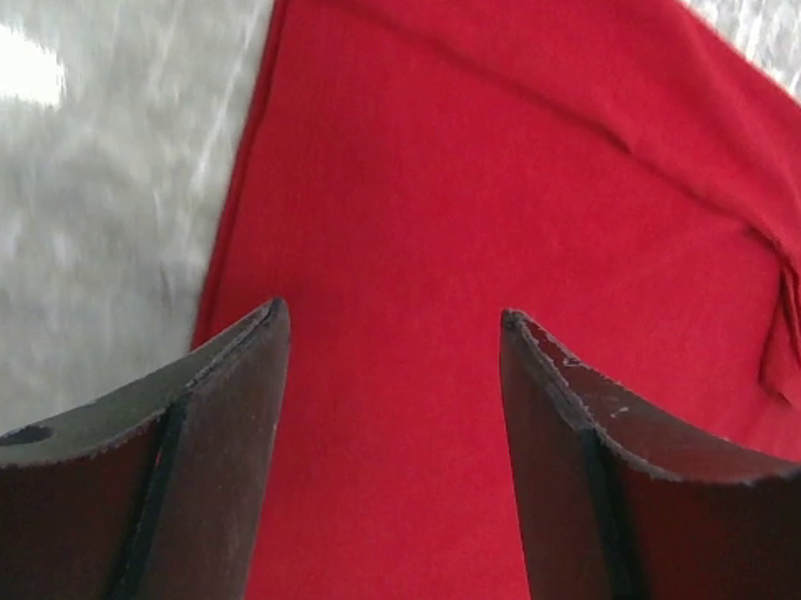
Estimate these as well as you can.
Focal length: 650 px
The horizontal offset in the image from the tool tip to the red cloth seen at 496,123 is 3.7 centimetres right.
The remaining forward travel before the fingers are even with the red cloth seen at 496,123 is 13.6 centimetres.
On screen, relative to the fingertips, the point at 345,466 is lower.
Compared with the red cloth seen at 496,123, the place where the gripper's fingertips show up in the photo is lower.
